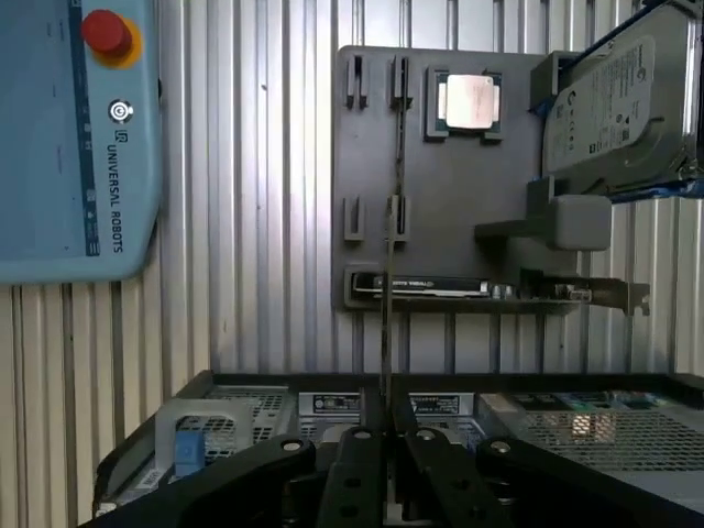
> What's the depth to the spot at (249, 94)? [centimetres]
35.6 cm
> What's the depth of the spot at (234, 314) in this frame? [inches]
14.2 in
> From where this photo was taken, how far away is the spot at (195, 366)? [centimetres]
35.9 cm
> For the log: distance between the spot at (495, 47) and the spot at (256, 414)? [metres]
0.354 m
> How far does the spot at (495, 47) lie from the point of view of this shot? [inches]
14.4 in
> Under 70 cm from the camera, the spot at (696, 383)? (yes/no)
Yes
